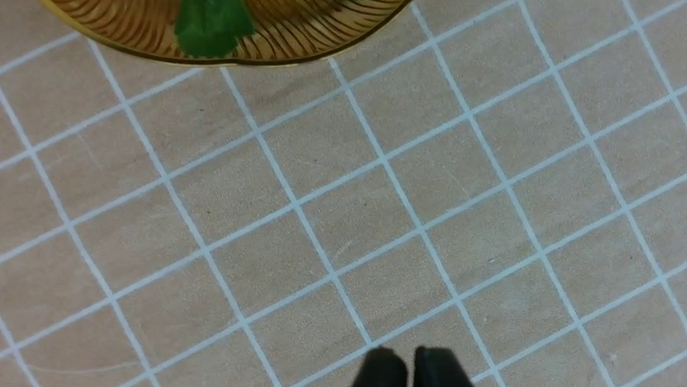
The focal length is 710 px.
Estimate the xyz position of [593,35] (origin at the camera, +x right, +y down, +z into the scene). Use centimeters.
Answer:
(12.4, -7.9, 35.2)

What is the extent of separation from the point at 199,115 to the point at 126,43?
0.048 meters

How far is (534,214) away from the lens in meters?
0.346

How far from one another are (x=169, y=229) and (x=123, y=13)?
99 mm

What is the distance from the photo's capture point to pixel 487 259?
34.4 centimetres

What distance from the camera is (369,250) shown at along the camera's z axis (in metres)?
0.343

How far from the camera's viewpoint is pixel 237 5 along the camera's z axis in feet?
1.105

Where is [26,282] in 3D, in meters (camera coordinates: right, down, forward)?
(-0.145, 0.041, 0.339)

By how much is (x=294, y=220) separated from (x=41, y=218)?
0.377 feet

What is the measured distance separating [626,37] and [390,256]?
0.161 m

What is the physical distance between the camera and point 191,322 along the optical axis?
0.339 meters

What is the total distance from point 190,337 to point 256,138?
0.099 m

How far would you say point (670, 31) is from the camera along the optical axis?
0.353 meters

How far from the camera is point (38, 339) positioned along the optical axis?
337 mm

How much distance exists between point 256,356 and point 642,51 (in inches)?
9.51

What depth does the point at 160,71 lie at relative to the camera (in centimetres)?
34.7

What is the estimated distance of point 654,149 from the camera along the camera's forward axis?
34.9cm

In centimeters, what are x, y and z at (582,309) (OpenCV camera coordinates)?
(11.7, 5.7, 34.3)
